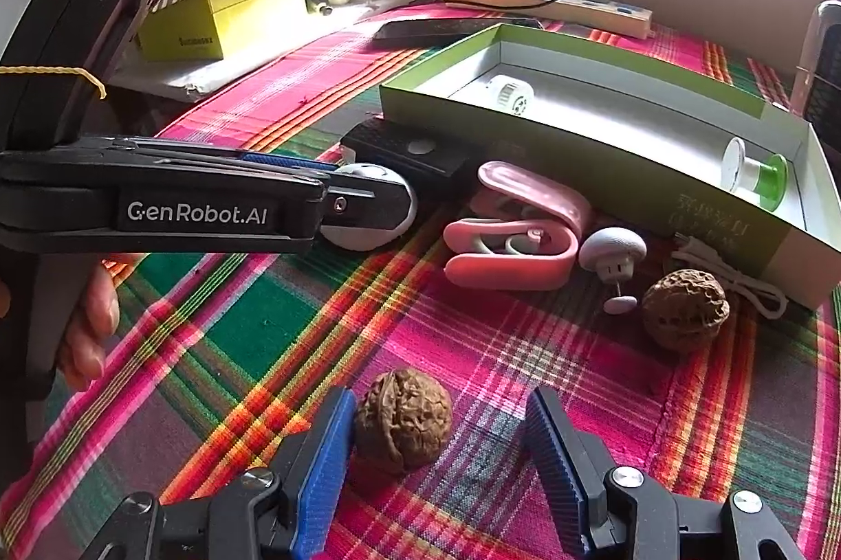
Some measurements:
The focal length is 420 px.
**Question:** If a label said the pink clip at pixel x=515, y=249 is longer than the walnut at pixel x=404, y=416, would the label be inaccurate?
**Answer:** No

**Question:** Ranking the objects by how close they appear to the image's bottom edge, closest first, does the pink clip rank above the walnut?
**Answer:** No

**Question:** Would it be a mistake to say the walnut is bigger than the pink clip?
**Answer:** Yes

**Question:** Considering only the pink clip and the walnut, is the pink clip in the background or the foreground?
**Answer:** The background

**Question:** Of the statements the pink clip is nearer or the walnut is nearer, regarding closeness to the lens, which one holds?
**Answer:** The walnut is nearer

